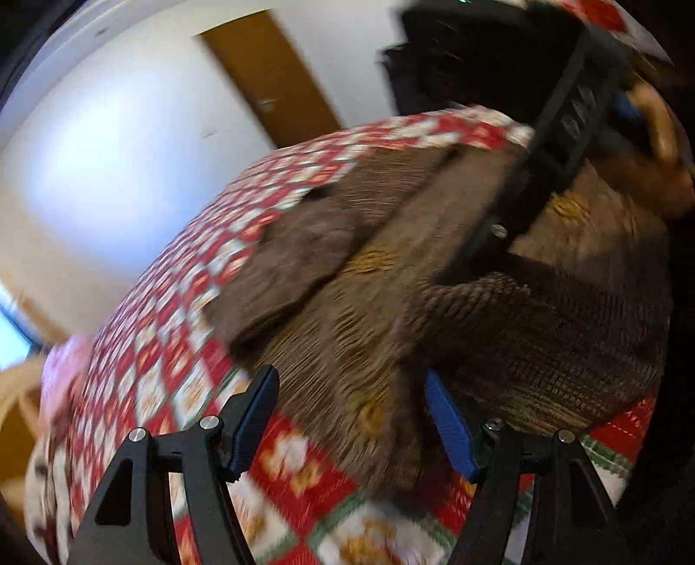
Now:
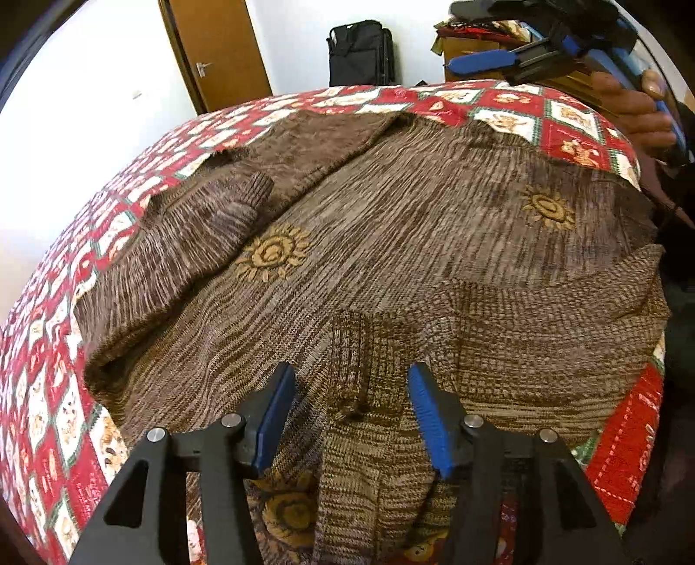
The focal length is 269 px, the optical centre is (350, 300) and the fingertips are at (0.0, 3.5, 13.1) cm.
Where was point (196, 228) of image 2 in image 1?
[308, 249]
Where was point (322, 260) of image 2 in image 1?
[404, 265]
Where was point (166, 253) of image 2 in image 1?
[286, 267]
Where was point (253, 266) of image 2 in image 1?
[357, 272]
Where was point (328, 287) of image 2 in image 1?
[409, 281]
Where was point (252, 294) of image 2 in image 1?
[358, 289]
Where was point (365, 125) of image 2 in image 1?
[427, 159]
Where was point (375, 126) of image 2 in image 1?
[435, 160]
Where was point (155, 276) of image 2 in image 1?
[281, 283]
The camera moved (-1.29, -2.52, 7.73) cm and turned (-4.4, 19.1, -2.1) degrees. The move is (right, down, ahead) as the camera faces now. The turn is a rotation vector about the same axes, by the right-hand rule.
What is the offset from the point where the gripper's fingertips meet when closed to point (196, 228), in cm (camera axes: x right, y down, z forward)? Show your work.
Match in image 1: (308, 249)
Lens distortion: too large to triangulate
Estimated depth ≈ 18.7 cm
Right of the camera ≈ -12.6 cm
Down from the camera ≈ -5.8 cm
From the fingertips = (right, down, depth) - fingertips = (-12.6, -5.8, 18.7) - (0.0, 3.5, 13.1) = (-12.6, -9.3, 5.6) cm
Between the fingers? no
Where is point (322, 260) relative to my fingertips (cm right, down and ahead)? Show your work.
Match in image 1: (404, 265)
Lens distortion: small
With the camera's turn undone = (404, 265) rotated by (4.4, -19.1, 2.1) degrees = (315, 244)
Shift in y = 244 - 260 = -16 px
Pixels from centre = 244 - 300 = -56 px
Depth = (focal length × move down - pixels from centre × move ahead) / shift = (269 × (-2.52) - (-56) × 7.73) / (-16) = (-677.88 - (-432.88)) / (-16) = -245 / (-16) = 15.3 cm
Right of the camera = (x - centre x) × depth / focal length = (322 - 350) × 15.3 / 269 = -1.6 cm
Down from the camera = (y - centre y) × depth / focal length = (260 - 300) × 15.3 / 269 = -2.3 cm
From the fingertips = (right, down, depth) - fingertips = (-1.6, -2.3, 15.3) - (0.0, 3.5, 13.1) = (-1.6, -5.8, 2.2) cm
Between the fingers? no
